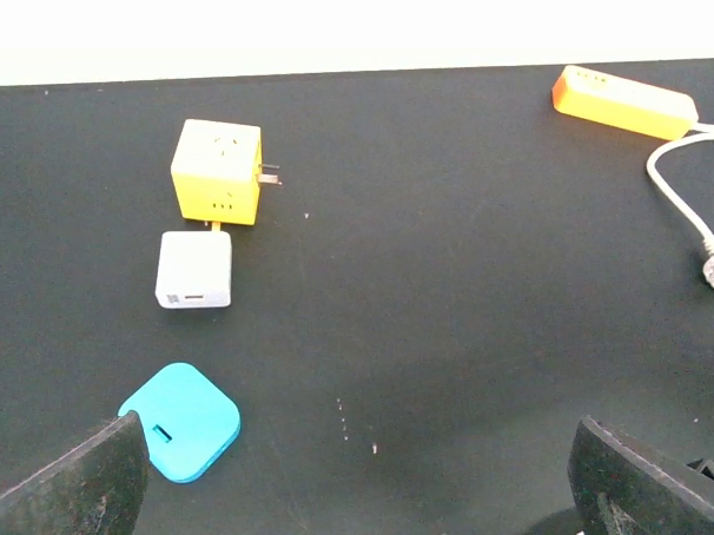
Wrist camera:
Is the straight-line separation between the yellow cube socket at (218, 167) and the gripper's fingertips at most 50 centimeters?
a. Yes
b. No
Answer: a.
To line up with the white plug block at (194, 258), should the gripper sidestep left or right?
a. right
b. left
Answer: b.
